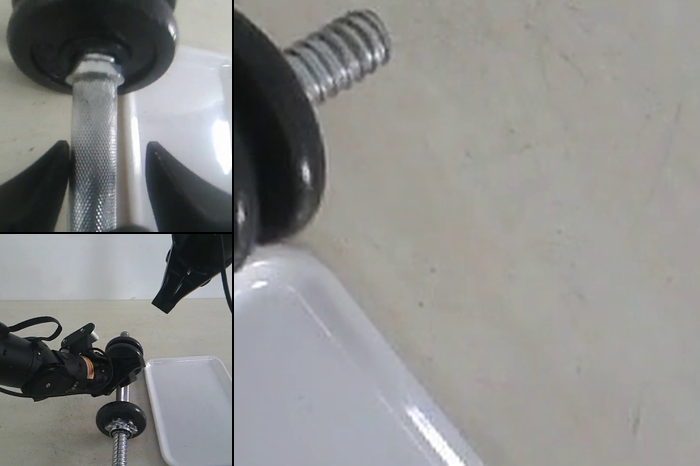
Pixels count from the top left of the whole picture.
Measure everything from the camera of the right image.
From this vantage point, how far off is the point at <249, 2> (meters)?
The depth is 0.431m.
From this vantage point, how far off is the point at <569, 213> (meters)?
The depth is 0.490m.
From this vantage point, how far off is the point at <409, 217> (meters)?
The depth is 0.450m.
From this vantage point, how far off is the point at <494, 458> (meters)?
The depth is 0.452m.
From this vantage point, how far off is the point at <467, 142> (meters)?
The depth is 0.470m.
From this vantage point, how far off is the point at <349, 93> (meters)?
The depth is 0.446m.
